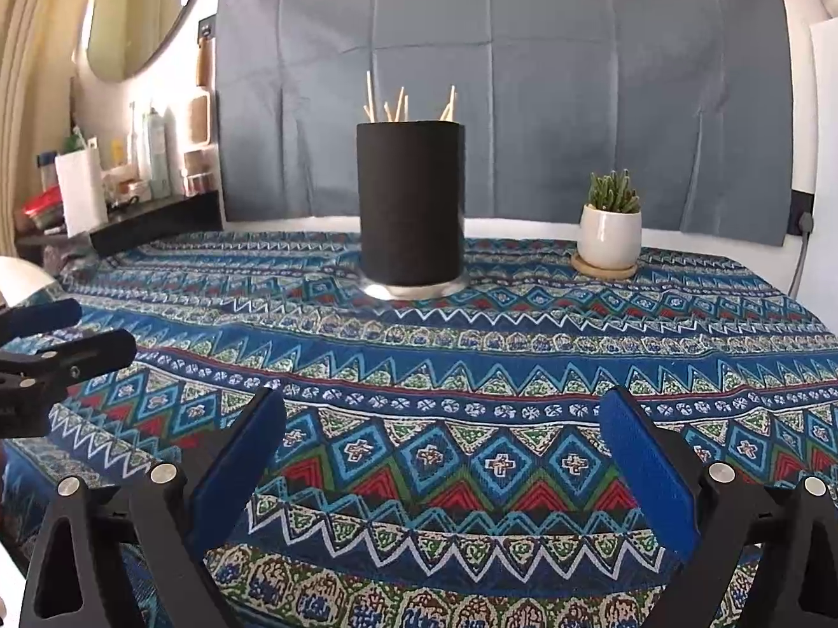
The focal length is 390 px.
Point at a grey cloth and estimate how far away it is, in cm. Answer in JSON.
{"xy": [592, 39], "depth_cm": 51.6}
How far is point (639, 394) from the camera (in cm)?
21.8
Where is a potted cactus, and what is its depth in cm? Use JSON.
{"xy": [609, 223], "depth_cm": 39.9}
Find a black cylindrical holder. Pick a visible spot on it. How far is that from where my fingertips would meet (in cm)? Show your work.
Where the fingertips would meet: pixel (440, 388), depth ~ 12.9 cm
Black cylindrical holder: pixel (408, 163), depth ~ 33.1 cm
Ahead = object depth - fingertip depth = 33.1 - 12.9 = 20.2 cm
Right of the fingertips ~ -2.6 cm
Down from the fingertips ~ -13.8 cm
Total distance = sqrt(ahead**2 + right**2 + down**2) = sqrt(20.2**2 + (-2.6)**2 + (-13.8)**2) = 24.6 cm
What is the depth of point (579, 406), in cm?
21.1
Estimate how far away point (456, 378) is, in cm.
24.4
